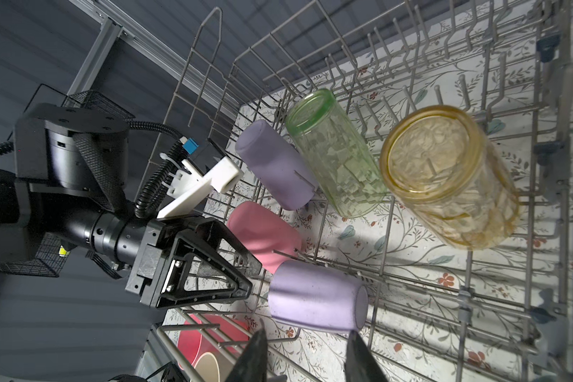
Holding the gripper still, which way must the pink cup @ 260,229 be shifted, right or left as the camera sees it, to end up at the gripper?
Right.
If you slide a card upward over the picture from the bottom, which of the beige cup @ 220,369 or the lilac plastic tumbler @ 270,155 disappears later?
The lilac plastic tumbler.
